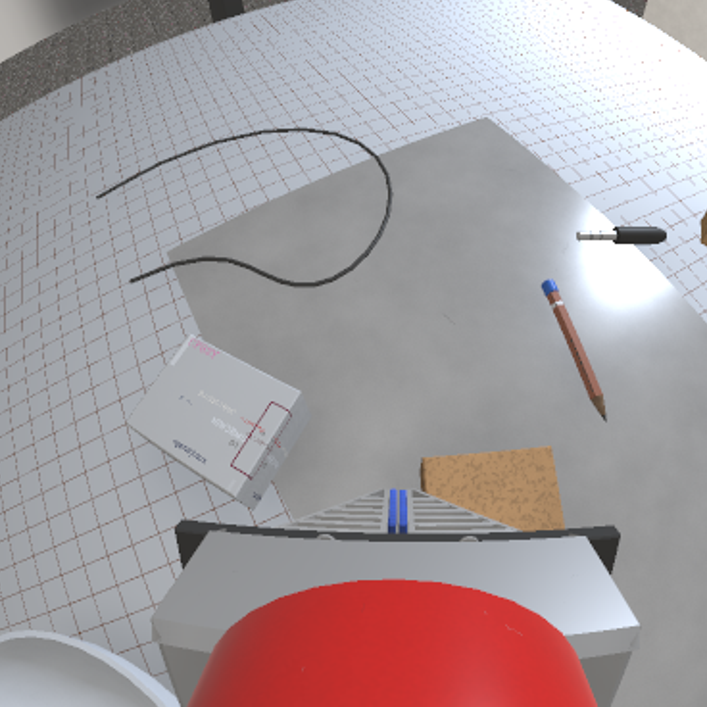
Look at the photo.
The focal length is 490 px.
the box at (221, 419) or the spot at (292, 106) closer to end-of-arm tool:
the box at (221, 419)
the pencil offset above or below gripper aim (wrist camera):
up by 3.1 cm
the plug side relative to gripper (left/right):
right
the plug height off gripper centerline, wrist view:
up by 9.9 cm
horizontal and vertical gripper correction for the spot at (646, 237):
right by 17.1 cm, up by 9.9 cm
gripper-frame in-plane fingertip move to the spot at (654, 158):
right by 22.3 cm, up by 17.7 cm
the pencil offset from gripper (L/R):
right by 9.9 cm
